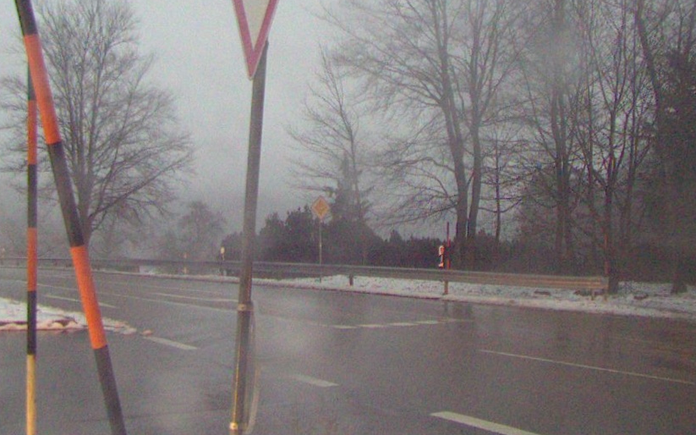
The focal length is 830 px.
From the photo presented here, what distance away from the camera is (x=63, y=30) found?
8.26ft

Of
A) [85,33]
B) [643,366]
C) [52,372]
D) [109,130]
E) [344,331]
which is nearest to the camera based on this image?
[85,33]

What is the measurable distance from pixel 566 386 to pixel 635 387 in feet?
2.30

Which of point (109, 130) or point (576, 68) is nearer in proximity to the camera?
point (576, 68)

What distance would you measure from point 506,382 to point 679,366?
8.78 feet

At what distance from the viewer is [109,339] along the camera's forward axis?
423 inches

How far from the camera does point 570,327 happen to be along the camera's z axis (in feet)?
46.1

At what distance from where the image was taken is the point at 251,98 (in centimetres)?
401

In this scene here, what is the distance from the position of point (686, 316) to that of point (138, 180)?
38.4 m

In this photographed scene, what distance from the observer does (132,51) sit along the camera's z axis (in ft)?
149

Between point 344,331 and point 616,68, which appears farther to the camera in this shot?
point 616,68

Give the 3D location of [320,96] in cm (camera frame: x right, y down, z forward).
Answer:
(-116, -462, 3308)

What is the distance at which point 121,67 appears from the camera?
48609mm

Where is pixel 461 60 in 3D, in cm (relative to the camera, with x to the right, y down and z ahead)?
(436, -593, 3347)

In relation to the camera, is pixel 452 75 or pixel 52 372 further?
pixel 452 75

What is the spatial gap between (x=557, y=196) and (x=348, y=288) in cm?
858

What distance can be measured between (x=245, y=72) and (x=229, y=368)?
558 centimetres

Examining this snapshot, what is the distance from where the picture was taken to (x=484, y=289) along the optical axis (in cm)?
2536

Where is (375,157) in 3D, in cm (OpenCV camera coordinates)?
(96, -216, 3174)

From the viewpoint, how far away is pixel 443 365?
970 centimetres

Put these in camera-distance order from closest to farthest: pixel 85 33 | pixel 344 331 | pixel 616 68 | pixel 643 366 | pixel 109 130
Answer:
pixel 85 33 < pixel 643 366 < pixel 344 331 < pixel 616 68 < pixel 109 130

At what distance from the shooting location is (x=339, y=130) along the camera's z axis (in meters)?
33.3

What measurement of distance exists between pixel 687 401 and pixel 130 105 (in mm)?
41883
